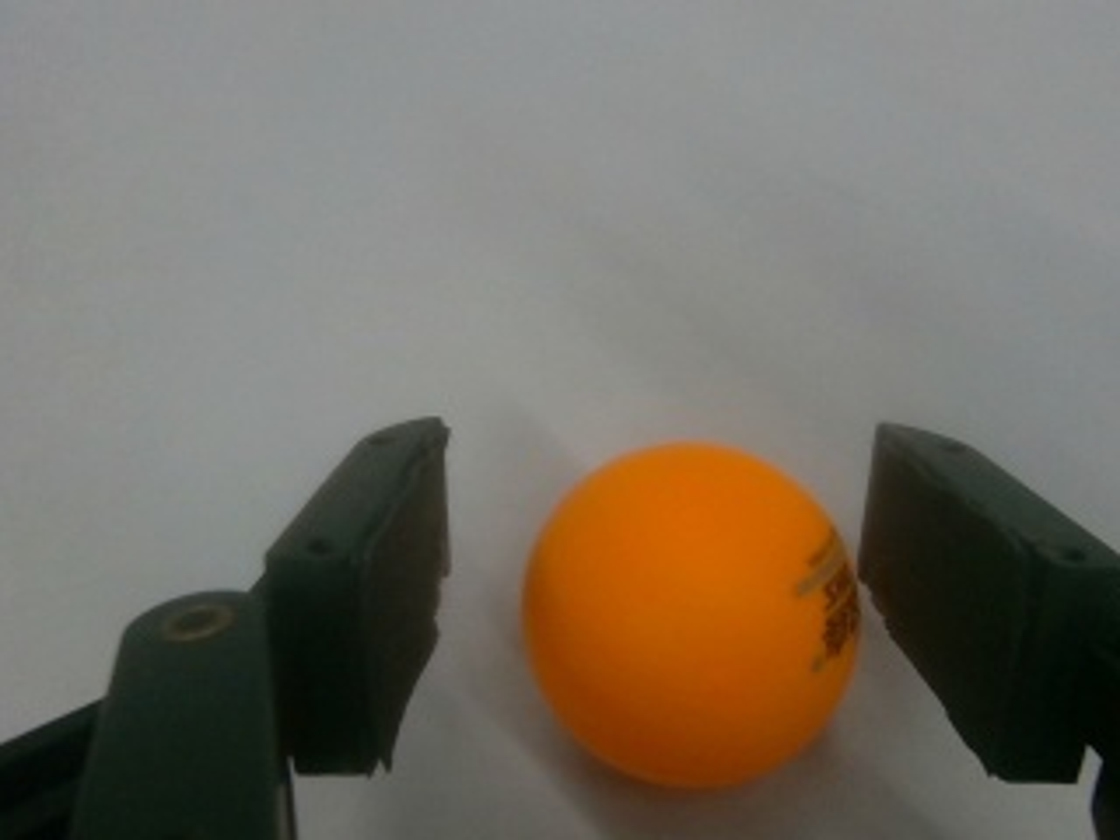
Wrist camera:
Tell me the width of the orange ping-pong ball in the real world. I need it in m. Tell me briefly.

The span of the orange ping-pong ball from edge to edge is 0.038 meters.

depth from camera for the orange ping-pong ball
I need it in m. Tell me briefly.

The camera is separated from the orange ping-pong ball by 0.082 meters.

